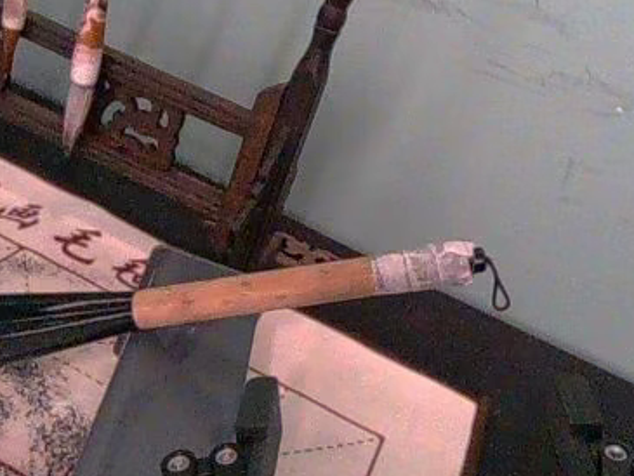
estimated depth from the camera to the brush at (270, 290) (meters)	0.227
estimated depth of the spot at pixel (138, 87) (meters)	0.328
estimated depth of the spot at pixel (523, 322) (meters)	0.442
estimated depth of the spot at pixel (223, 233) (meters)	0.334
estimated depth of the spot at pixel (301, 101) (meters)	0.302
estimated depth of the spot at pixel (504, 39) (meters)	0.372
